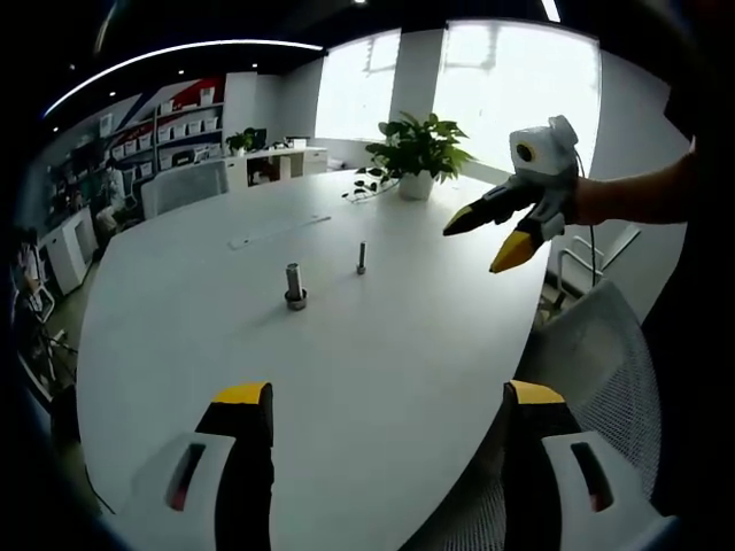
### closest to cam between the spot at pixel x=245, y=323 and the spot at pixel x=276, y=176?
spot at pixel x=245, y=323

### how far away is the spot at pixel x=449, y=219 from the camera in this shot
Answer in millimetres. Leave out the unit.
768

### What's the depth to the spot at pixel x=498, y=216 (millimetres)? Leave out the unit.
256

### Tell me how far into the scene the spot at pixel x=528, y=342 sits, measured from the camera. Answer in millimetres. Leave out the unit.
345

